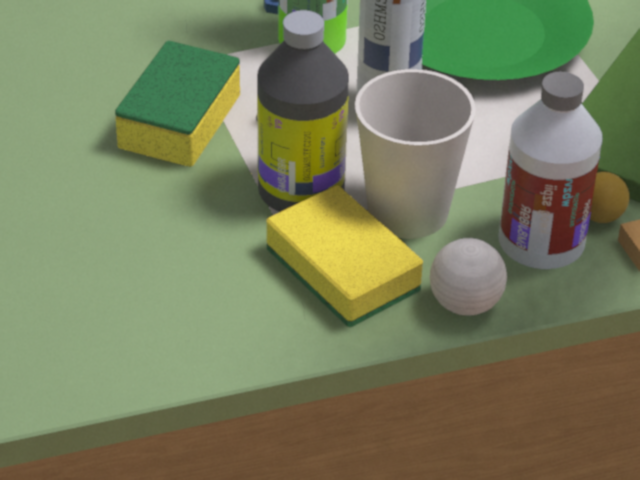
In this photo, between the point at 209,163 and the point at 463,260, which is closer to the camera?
the point at 463,260

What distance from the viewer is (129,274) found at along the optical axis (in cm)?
135.0

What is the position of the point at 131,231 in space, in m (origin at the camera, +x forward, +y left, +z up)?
(1.385, 0.147, 0.007)

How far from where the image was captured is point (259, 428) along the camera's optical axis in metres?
2.299

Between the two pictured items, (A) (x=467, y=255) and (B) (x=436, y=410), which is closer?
(A) (x=467, y=255)

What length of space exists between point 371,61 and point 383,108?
0.266ft

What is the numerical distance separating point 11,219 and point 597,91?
0.497 metres

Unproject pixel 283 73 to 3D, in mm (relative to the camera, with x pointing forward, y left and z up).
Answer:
(1324, 27, 124)

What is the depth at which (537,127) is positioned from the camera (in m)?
1.293

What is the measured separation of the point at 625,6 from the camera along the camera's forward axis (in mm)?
1617

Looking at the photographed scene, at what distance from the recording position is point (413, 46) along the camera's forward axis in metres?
1.435

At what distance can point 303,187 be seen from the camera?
4.527 feet

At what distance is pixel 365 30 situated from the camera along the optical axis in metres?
1.430

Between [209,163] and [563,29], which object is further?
[563,29]

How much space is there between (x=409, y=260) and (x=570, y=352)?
1.131 meters

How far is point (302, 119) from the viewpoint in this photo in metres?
1.334

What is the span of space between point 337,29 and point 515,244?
293 millimetres

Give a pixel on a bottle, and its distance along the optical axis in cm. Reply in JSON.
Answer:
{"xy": [550, 177], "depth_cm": 130.0}
